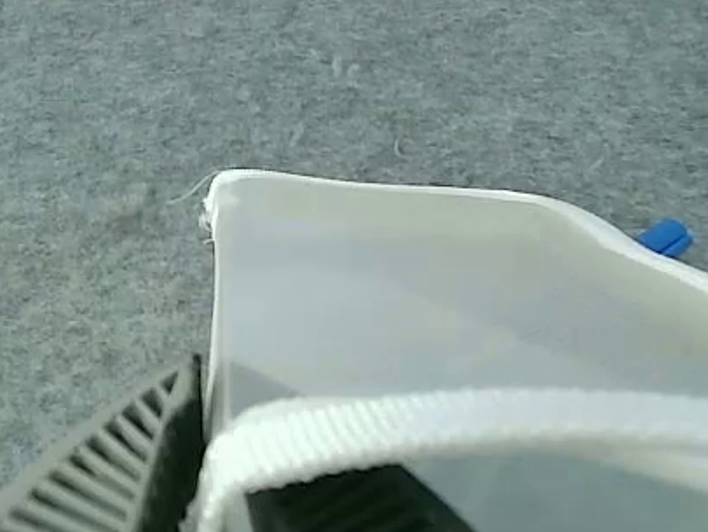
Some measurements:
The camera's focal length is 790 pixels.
closer to camera: point [696, 187] or point [187, 449]? Answer: point [187, 449]
Estimate depth: point [408, 438]. In mm, please. Answer: 98
Work out how far point [300, 520] is from the camera's viewpoint. In mm, please. Answer: 95
Depth ordering question: point [304, 27] in front of point [63, 229] relative to the camera? Answer: no
Need depth of point [264, 49] from the camera. In mm, please. Answer: 338
Roughly how far is point [264, 49] from point [187, 449] in the actual scene, in mm? Answer: 253
Judging from the image, how far is point [304, 27] from point [696, 187], in mm? Answer: 173
